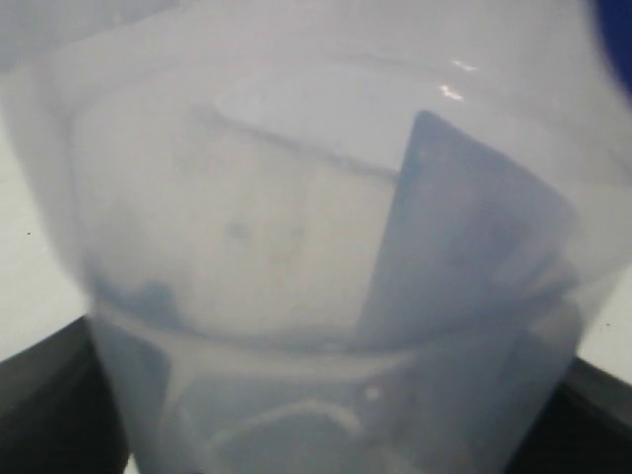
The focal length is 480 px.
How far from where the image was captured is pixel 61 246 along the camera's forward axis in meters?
0.236

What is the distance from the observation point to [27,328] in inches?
7.66

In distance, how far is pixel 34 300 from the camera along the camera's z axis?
0.676ft

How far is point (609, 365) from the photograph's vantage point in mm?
196

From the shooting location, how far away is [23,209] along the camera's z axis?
0.254m
